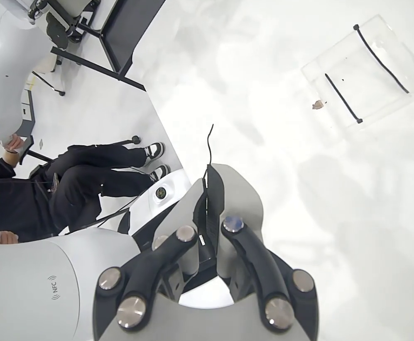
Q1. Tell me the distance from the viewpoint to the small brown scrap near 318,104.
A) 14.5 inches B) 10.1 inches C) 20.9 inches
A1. B

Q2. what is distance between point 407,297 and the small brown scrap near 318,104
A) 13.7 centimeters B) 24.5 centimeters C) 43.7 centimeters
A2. B

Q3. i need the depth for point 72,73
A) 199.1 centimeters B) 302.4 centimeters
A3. A

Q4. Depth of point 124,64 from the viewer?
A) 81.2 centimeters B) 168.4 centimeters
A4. A

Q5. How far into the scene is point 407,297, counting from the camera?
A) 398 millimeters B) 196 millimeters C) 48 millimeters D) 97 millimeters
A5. B

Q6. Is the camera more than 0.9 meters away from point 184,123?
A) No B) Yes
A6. A

